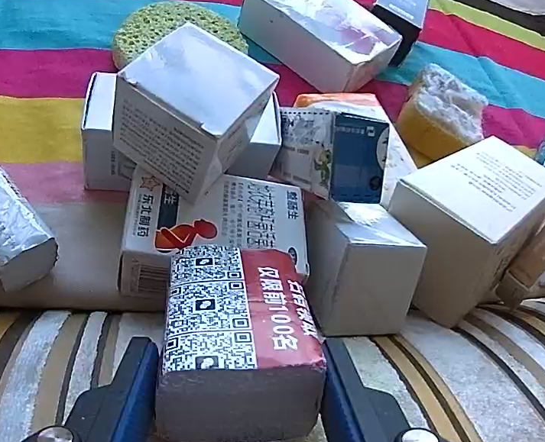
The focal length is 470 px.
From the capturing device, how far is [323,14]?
0.903 ft

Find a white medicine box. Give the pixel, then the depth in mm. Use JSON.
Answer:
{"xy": [220, 227], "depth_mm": 168}

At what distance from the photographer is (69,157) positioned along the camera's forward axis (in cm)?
20.9

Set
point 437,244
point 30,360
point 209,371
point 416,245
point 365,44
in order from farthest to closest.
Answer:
point 365,44 → point 437,244 → point 416,245 → point 30,360 → point 209,371

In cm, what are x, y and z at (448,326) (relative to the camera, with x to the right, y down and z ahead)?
(7.6, 4.5, 19.0)

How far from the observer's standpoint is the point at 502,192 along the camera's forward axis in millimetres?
204

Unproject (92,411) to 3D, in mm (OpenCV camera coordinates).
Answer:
(-36, 39, 84)

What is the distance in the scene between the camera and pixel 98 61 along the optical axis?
0.811ft

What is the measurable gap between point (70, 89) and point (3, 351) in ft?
0.496

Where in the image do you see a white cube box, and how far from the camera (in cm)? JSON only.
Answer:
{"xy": [193, 104], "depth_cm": 13.9}

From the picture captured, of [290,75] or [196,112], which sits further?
[290,75]

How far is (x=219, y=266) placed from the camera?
0.445 ft

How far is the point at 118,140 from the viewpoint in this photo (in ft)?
0.533

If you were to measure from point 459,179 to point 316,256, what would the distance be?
0.079m

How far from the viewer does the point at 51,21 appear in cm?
25.5

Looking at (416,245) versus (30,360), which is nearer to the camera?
(30,360)

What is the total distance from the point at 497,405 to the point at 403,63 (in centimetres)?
26.8

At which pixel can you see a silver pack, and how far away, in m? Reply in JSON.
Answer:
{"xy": [6, 227], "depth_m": 0.155}

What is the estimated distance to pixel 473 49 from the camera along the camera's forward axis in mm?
392

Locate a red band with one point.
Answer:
[278, 323]

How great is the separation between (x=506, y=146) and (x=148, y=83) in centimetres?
19.0
